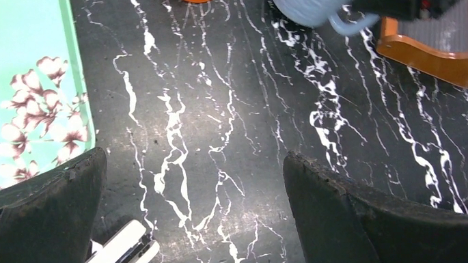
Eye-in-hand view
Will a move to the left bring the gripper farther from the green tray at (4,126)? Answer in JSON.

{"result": false}

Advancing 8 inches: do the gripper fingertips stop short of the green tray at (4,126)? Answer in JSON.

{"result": false}

